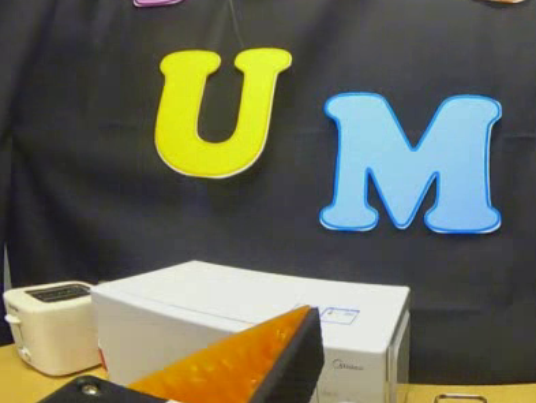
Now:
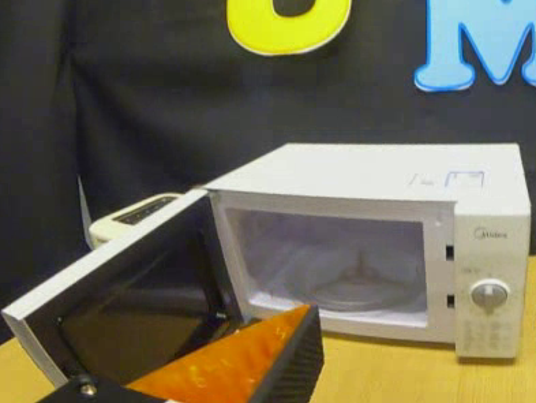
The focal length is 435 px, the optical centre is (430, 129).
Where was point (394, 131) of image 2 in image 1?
[295, 264]
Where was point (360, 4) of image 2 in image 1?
[276, 138]
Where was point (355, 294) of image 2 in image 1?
out of view
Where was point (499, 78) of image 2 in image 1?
[402, 223]
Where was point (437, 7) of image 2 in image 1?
[347, 150]
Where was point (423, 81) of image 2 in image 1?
[328, 220]
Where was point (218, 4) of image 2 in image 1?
[150, 116]
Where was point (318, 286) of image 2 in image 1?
hidden
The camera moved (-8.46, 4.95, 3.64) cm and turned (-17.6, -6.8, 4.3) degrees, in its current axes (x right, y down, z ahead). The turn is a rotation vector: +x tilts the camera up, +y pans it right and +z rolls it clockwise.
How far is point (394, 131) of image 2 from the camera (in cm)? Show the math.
In image 1: (295, 264)
Lens distortion: too large to triangulate
Depth ~ 83.6 cm
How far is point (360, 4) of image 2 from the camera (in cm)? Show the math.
In image 1: (276, 138)
Lens distortion: too large to triangulate
Depth ~ 81.5 cm
